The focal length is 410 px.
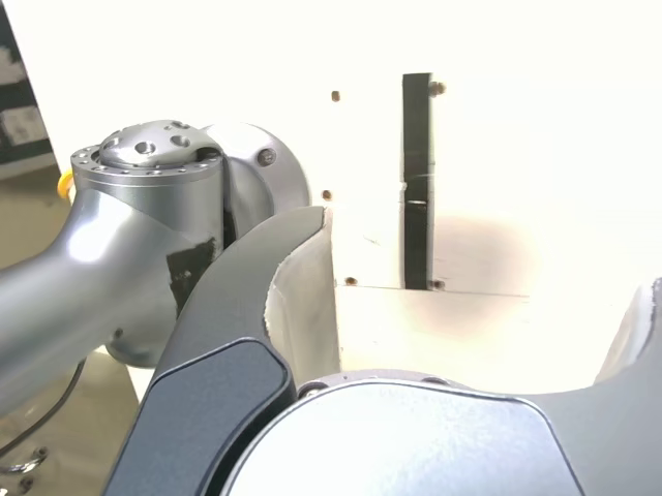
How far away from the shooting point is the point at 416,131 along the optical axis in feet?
0.838

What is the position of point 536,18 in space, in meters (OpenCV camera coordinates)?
(0.113, -0.125, 0.217)

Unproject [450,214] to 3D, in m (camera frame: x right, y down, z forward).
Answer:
(0.083, -0.023, 0.273)

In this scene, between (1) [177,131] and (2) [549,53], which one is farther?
(2) [549,53]

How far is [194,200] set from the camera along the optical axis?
0.628 ft

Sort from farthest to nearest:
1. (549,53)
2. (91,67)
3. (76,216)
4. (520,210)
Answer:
(91,67), (520,210), (549,53), (76,216)

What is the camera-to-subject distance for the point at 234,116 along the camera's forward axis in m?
0.278

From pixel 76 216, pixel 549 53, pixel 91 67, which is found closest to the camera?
pixel 76 216

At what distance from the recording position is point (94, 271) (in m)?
0.176

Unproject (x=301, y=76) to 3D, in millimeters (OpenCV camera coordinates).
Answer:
(-17, -110, 257)

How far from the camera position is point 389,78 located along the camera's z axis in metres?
0.246

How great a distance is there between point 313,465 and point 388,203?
0.239 metres

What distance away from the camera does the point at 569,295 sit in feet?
0.909

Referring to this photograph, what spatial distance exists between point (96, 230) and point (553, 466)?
0.187 meters

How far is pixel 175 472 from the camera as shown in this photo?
56mm

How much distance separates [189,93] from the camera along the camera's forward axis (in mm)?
278

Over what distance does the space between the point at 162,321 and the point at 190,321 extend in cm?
13.7

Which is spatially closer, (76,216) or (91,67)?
(76,216)

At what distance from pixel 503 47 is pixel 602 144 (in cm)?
8.2

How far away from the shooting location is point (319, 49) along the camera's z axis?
24.8 cm

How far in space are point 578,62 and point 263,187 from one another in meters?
0.198

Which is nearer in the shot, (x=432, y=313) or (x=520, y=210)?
(x=520, y=210)

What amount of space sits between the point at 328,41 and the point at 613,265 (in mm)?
232
